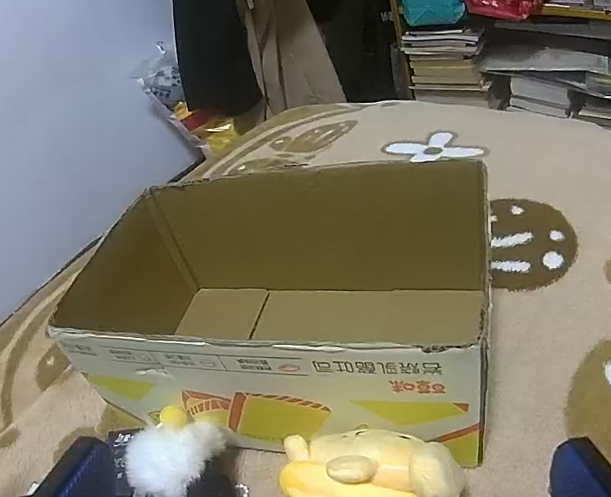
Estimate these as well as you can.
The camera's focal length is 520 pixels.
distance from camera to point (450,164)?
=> It's 298 mm away.
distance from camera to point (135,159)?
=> It's 1379 mm away.
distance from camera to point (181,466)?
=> It's 256 mm away.
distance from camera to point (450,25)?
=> It's 1107 mm away.
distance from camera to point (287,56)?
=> It's 1247 mm away.
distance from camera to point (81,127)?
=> It's 1226 mm away.
